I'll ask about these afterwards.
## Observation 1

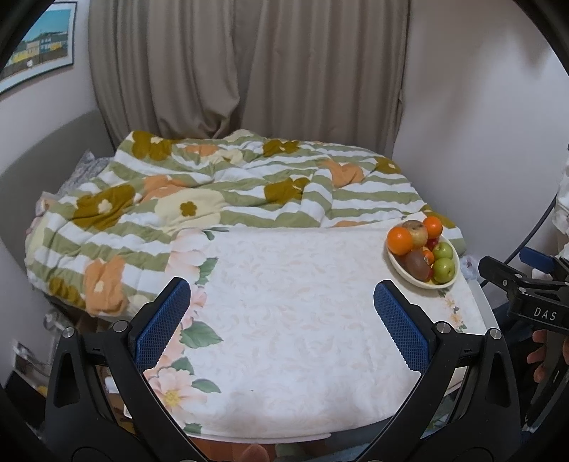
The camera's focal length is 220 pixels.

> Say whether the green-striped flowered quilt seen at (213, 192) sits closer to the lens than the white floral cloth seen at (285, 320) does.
No
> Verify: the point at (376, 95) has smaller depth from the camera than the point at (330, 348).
No
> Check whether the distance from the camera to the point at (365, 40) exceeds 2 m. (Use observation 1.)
No
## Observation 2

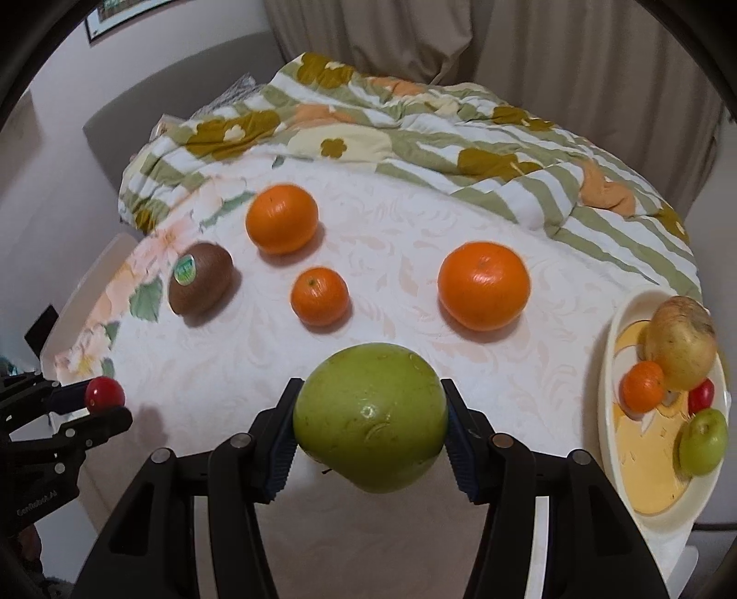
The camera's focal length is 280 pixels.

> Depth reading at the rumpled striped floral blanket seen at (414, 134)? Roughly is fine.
0.64 m
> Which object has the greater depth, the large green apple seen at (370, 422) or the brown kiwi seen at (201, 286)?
The brown kiwi
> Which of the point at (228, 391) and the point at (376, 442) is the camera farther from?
The point at (228, 391)
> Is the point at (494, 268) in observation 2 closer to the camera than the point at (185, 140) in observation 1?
Yes
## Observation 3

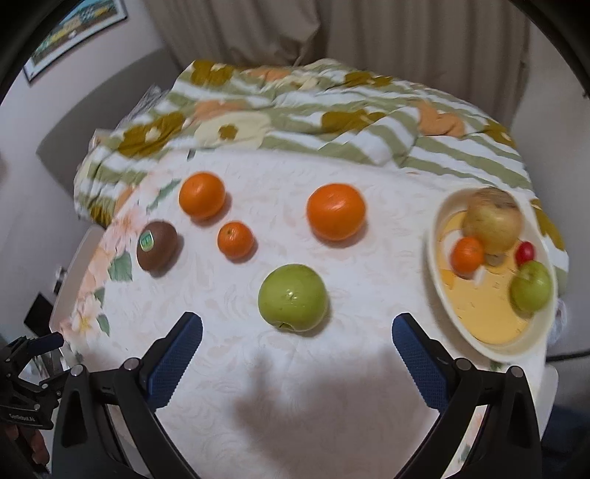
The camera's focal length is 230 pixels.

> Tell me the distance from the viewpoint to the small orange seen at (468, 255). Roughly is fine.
0.16 m
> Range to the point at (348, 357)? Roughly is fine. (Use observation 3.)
0.17 m
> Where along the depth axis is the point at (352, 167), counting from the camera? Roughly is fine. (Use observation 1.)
1.05 m
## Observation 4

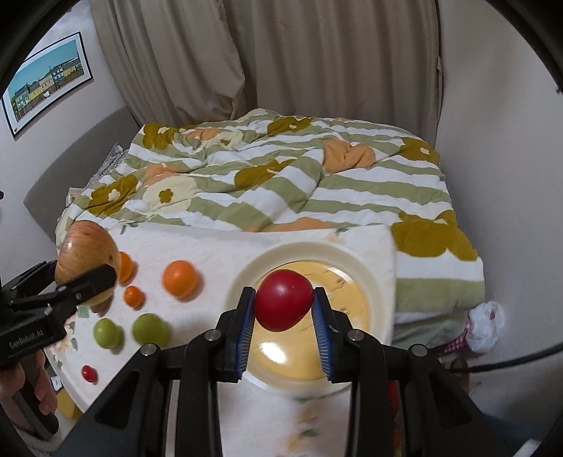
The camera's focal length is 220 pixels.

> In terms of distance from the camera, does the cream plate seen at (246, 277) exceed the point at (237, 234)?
No
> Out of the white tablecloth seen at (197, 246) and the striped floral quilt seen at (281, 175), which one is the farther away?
The striped floral quilt
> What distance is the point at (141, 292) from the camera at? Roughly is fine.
0.30 m
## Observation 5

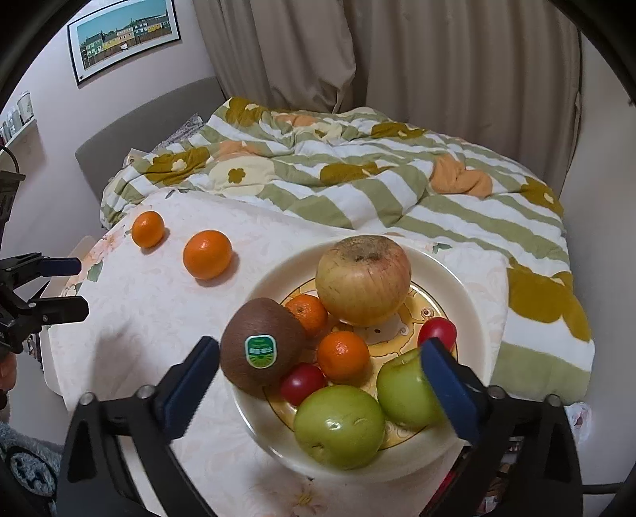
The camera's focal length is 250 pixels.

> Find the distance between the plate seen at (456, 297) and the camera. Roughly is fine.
0.18 m
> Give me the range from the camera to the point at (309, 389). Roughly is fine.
0.15 m
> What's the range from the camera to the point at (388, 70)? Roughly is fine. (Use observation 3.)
0.87 m
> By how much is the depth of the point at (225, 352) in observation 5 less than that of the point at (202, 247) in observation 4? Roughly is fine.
0.21 m
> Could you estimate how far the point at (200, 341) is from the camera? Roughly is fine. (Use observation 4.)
0.07 m
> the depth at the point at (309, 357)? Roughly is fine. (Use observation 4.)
0.22 m
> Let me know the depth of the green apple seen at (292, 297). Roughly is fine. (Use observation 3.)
0.16 m
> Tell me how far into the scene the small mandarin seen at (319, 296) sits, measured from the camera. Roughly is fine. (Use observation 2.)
0.17 m
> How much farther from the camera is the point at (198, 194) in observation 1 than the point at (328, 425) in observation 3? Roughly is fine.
0.66 m
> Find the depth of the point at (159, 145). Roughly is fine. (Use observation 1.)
0.94 m
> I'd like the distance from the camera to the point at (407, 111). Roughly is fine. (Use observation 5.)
1.03 m
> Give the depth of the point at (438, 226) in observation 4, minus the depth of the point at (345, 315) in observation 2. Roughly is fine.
0.22 m
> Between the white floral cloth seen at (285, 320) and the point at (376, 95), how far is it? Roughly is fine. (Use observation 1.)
1.53 m
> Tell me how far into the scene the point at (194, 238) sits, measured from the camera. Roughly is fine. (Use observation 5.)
0.25 m
